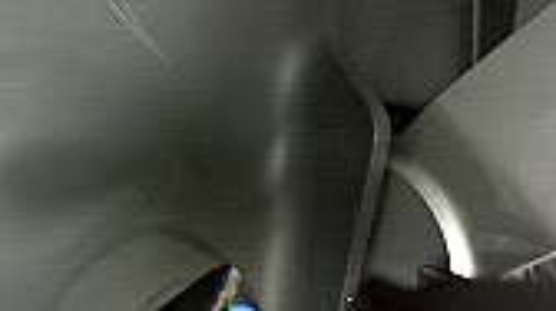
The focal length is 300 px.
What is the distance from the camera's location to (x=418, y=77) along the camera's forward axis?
0.248 metres

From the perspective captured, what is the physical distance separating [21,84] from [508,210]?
0.194m

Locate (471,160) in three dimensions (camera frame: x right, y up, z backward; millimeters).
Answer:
(83, 1, -125)

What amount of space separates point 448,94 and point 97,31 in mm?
154

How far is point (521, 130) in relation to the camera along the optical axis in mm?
112

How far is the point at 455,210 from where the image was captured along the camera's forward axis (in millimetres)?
127

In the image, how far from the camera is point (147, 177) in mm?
141

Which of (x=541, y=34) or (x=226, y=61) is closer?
(x=541, y=34)

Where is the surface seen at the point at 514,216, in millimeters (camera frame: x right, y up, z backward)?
(91, -20, -112)

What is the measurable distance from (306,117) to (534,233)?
4.21 inches

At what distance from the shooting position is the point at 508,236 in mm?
113

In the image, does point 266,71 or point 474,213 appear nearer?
point 474,213

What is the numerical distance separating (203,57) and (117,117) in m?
0.048

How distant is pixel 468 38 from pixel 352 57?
13.4cm

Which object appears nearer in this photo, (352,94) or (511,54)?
(511,54)

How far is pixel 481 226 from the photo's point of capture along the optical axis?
0.394 feet

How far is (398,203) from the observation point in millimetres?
146

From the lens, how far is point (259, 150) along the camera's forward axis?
163 millimetres

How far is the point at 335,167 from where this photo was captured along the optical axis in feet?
0.505

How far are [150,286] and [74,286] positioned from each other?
1.29 inches

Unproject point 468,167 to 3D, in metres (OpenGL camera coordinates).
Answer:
(0.083, -0.001, -0.125)
